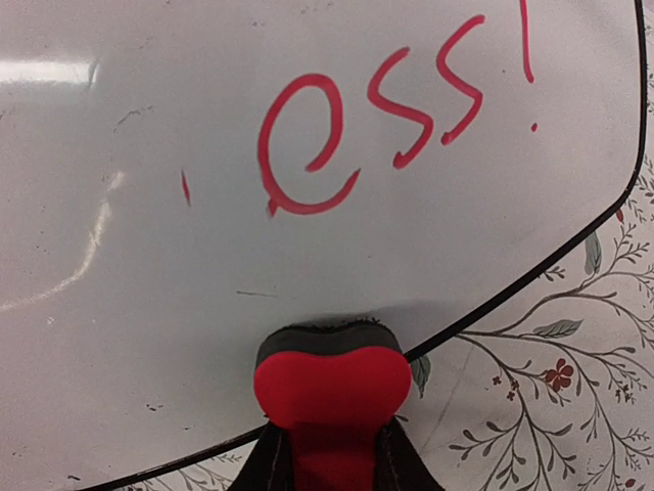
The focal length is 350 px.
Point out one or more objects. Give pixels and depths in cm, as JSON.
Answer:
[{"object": "whiteboard", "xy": [153, 307], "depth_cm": 7.6}]

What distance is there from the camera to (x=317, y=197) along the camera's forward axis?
7.8 centimetres

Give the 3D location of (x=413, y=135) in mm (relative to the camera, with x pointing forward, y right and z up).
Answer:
(77, 20, 25)

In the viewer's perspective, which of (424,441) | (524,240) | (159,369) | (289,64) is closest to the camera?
(289,64)

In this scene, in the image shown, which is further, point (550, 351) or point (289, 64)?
point (550, 351)

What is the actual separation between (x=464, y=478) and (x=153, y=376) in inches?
5.19

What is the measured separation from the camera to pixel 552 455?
12.0 cm

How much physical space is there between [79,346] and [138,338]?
1.9 cm

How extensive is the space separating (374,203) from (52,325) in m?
0.090

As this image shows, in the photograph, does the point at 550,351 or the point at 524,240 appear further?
the point at 550,351

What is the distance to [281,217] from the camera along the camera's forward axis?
0.252 feet

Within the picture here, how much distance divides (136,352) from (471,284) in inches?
4.00

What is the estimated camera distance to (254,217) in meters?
0.075

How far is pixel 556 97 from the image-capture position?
8.2 centimetres

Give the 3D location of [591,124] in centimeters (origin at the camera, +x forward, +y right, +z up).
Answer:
(9.1, 9.0, 4.1)

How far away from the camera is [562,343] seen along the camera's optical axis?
0.133 m

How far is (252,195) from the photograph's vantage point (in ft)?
0.239

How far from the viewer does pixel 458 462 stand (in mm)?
123
